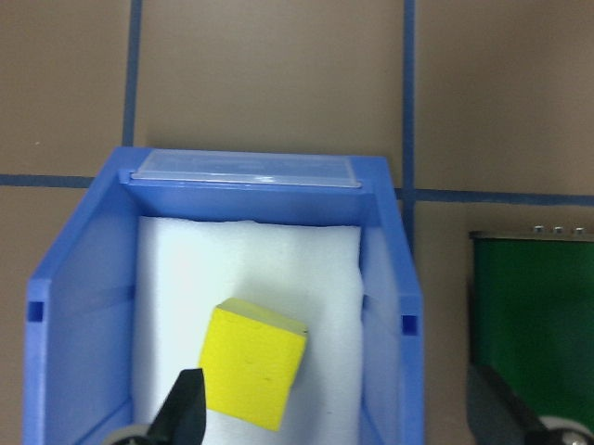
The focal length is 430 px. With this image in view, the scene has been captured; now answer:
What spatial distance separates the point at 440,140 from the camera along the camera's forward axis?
14.30 inches

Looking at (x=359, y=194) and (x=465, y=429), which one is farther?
(x=465, y=429)

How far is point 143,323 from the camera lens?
32.2cm

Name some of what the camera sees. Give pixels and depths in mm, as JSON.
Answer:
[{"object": "yellow block", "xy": [253, 362], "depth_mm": 260}]

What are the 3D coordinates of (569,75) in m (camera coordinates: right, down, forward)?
(0.230, -0.126, 0.366)

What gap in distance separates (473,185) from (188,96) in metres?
0.25

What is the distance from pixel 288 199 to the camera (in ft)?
1.01

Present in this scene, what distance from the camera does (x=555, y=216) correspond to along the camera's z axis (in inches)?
14.10

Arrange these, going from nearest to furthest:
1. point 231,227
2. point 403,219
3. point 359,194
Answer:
point 359,194 → point 231,227 → point 403,219

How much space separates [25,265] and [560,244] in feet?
1.35

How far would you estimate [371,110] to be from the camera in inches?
14.39

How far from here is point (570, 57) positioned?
368 mm

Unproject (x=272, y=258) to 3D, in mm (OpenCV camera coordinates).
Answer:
(-22, 27, 328)

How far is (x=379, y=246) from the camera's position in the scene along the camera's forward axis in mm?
270

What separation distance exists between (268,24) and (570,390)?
0.36 meters

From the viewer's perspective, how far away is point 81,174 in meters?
0.36

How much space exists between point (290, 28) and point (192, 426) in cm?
33.5

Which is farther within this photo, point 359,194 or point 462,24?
point 462,24
